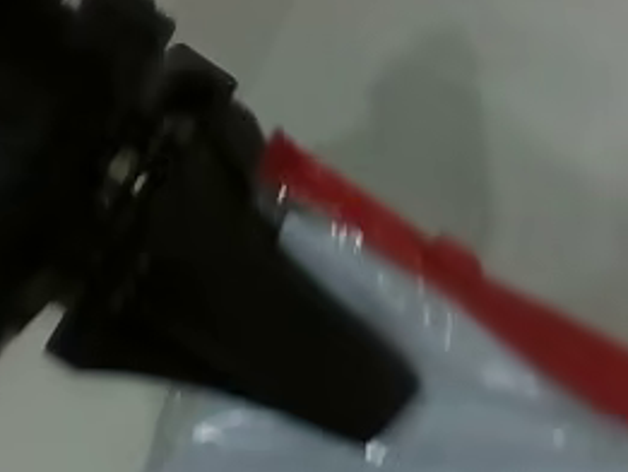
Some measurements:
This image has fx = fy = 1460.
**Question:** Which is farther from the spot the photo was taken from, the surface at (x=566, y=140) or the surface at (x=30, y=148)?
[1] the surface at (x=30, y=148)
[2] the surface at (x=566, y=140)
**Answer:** [2]

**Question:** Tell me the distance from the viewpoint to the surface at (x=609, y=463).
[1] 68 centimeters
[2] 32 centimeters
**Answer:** [2]

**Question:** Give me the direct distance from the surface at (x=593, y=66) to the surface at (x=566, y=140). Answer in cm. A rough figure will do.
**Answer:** 2 centimeters

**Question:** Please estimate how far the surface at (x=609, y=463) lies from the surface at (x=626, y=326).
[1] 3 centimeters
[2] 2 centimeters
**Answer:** [1]

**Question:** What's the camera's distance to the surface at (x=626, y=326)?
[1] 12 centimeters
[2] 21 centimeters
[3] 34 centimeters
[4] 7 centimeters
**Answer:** [3]

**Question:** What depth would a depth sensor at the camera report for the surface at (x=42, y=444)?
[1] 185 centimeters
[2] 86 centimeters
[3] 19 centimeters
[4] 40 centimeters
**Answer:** [4]

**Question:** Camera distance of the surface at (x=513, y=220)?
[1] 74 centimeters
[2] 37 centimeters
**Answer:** [2]

